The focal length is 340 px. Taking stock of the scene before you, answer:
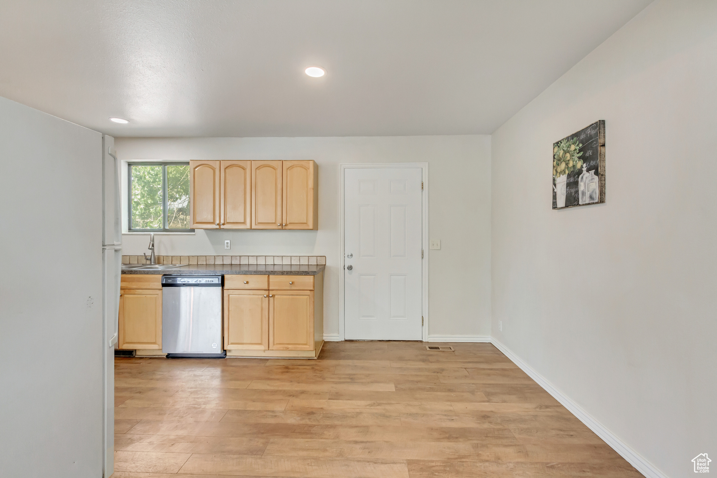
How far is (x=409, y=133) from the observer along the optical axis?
12.8 ft

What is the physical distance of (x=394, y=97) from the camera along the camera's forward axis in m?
2.88

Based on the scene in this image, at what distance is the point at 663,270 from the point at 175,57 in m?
3.10

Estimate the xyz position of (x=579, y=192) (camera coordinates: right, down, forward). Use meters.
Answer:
(1.50, -0.32, 2.29)

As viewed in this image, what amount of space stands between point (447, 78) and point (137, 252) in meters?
3.97

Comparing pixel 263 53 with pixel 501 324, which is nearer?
pixel 263 53

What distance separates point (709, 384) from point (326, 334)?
129 inches

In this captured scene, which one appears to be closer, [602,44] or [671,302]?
[671,302]

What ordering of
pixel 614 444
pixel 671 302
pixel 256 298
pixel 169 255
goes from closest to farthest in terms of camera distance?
pixel 671 302, pixel 614 444, pixel 256 298, pixel 169 255

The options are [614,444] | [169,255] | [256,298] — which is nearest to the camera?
[614,444]

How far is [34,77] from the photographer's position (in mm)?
2537

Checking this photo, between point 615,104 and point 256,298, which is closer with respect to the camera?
point 615,104

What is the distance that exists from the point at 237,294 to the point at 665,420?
332 cm

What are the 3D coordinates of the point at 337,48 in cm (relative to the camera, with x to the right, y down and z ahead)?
(-13, -120, 213)

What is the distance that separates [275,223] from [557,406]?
307cm

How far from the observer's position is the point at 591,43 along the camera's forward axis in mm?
2078

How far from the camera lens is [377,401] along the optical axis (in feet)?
8.35

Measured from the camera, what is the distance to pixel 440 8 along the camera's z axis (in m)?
1.76

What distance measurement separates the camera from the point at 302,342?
3441 mm

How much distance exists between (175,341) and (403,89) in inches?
129

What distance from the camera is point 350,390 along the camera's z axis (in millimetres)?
2734

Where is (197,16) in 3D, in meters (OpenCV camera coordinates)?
(-0.87, -1.20, 1.82)

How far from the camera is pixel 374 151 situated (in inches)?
159
